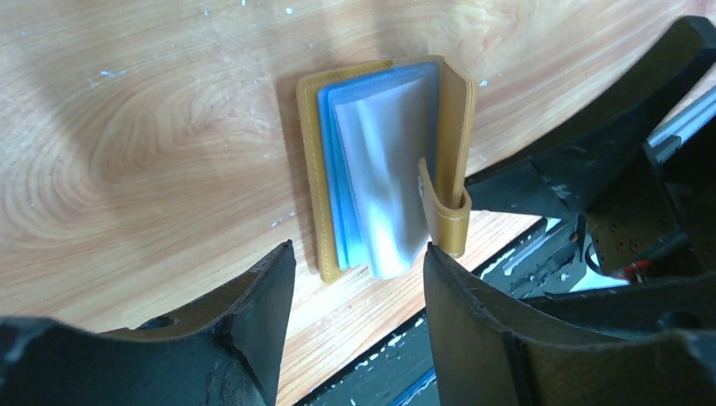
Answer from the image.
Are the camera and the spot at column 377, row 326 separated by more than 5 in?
Yes
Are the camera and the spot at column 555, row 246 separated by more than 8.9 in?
Yes
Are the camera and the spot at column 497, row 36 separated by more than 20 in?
No
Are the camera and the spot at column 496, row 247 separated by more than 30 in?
No
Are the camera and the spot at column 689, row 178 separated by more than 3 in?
Yes
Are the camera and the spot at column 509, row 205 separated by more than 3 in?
Yes
